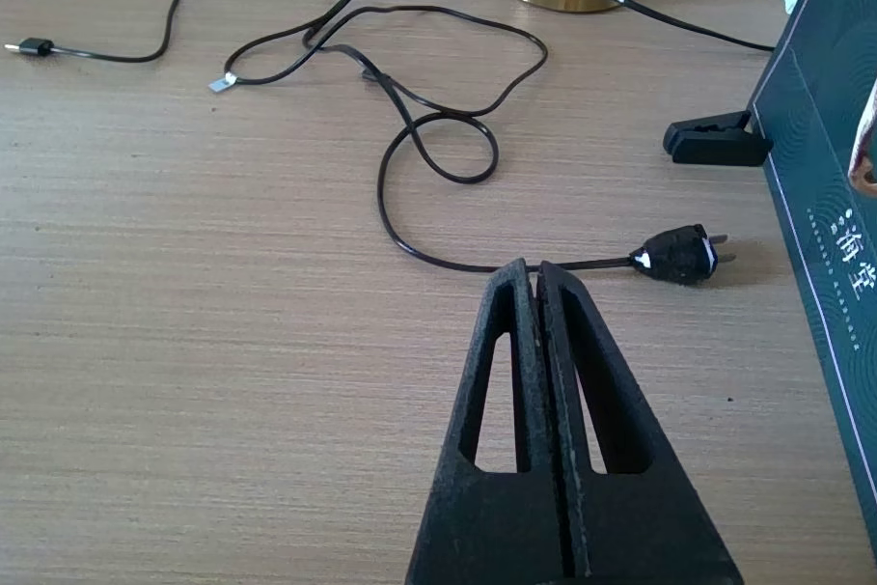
physical length of the black clip seen at (712, 140): 3 inches
estimated depth of the black plug seen at (35, 46): 18 inches
